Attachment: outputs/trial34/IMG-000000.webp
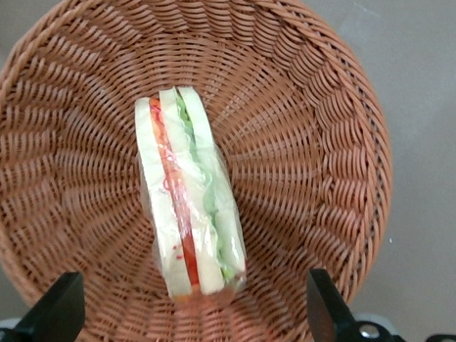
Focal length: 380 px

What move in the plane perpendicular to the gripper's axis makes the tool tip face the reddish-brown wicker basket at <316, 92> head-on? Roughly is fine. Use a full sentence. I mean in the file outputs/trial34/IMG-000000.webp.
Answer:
Aiming the tool tip at the reddish-brown wicker basket at <316, 92> without moving forward requires 8 centimeters right and 6 centimeters up.
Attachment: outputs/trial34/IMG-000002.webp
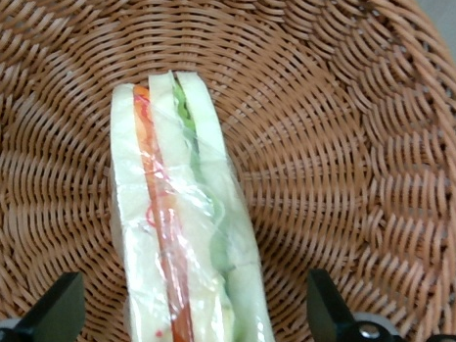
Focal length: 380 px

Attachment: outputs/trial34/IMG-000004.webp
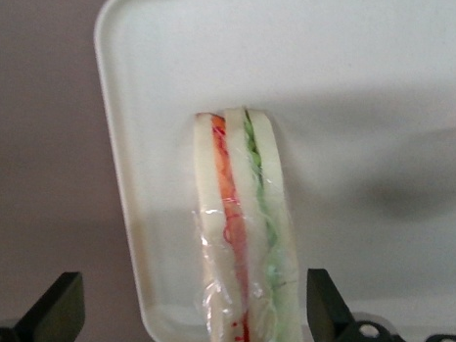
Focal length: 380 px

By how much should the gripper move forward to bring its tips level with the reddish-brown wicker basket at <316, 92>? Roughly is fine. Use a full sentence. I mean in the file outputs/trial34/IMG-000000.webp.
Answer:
In the gripper's forward direction, the gap from the tips to the reddish-brown wicker basket at <316, 92> measures 13 centimeters.
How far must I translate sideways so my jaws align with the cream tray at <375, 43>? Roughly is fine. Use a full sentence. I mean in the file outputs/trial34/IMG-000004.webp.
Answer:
Relative to the jaws, the side-to-side position of the cream tray at <375, 43> is 10 centimeters right.
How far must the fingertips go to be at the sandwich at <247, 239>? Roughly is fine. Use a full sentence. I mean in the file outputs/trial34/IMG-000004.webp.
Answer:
The sandwich at <247, 239> is located 3 centimeters from the end effector's fingertips.
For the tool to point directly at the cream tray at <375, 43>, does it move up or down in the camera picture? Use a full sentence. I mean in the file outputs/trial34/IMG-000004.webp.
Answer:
To be aimed dead at the cream tray at <375, 43>, I should move in my camera view up.
